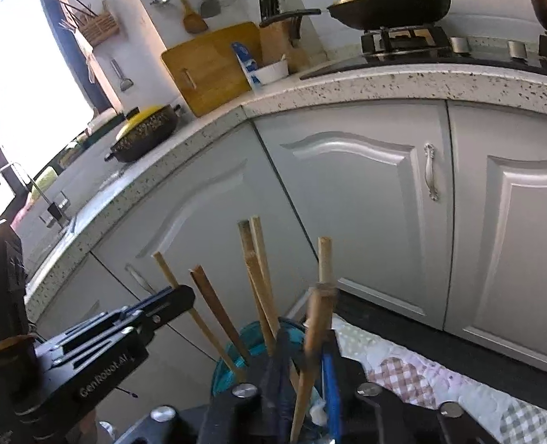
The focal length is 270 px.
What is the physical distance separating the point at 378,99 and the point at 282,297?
64.7 cm

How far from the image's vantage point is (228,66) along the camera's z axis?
2.684ft

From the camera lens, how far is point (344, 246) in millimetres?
737

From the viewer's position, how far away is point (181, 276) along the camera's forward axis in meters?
0.58

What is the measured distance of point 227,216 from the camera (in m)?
0.65

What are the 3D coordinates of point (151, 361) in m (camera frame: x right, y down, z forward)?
(-0.309, 0.324, 0.543)

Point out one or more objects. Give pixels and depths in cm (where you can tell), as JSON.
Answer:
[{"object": "tilted stick", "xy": [312, 336], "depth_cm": 10.4}, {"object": "patterned cloth", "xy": [428, 392], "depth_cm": 20.9}, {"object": "cup", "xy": [228, 367]}]

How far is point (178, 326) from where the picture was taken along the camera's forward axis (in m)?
0.59

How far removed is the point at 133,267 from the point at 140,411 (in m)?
0.40

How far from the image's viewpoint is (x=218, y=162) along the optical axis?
1.963 ft

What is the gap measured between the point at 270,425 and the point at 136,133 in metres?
0.86

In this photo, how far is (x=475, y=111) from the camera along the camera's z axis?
10.45 inches

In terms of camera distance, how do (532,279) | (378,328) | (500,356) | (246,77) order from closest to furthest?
1. (532,279)
2. (500,356)
3. (378,328)
4. (246,77)

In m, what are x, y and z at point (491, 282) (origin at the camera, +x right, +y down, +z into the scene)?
(0.447, 0.104, 0.405)

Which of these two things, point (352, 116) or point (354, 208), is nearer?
point (352, 116)

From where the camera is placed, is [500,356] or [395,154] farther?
[500,356]

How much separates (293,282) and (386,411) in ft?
2.64

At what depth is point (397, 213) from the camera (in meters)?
0.51
